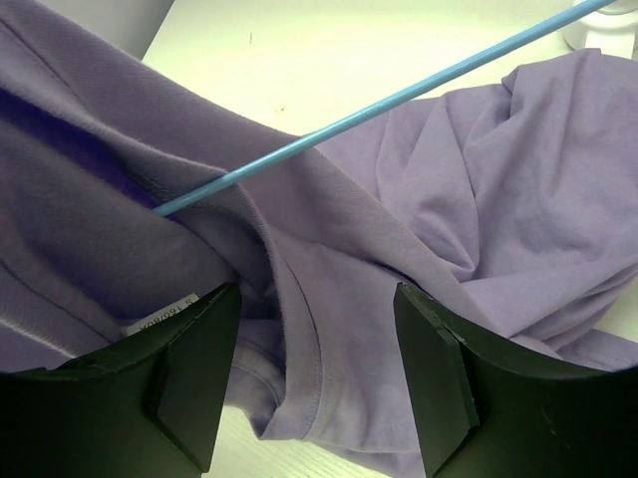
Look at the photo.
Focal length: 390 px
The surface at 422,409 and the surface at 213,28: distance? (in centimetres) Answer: 55.3
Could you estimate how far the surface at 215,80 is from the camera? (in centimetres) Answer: 47.7
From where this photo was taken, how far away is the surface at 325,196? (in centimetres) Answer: 16.5
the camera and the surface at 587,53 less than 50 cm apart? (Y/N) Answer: Y.
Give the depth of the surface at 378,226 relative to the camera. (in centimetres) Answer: 17.7
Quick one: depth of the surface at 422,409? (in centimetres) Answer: 10.7
